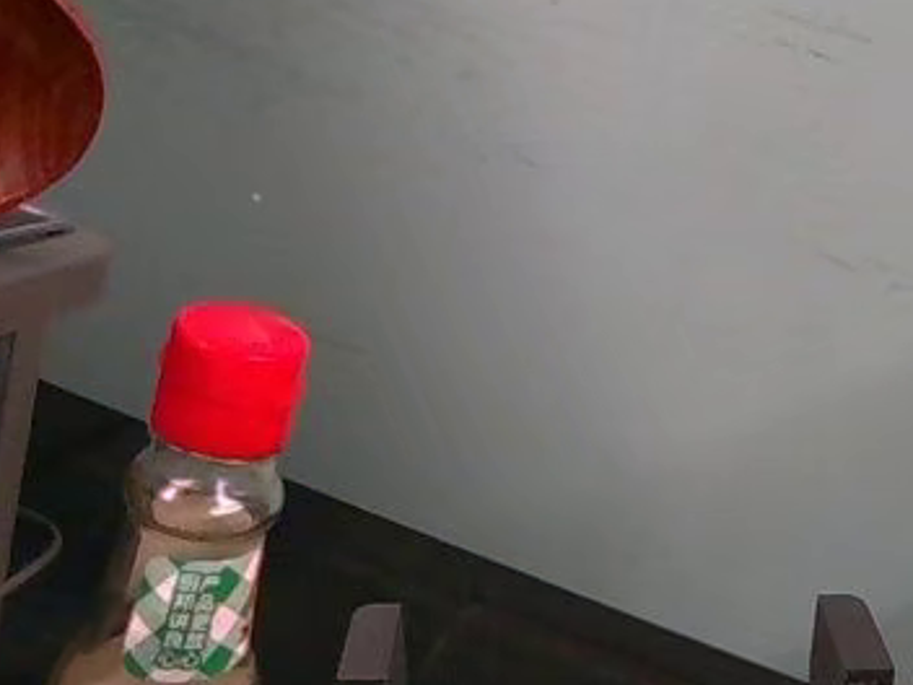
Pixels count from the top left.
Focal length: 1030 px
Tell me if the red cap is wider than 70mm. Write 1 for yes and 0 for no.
0
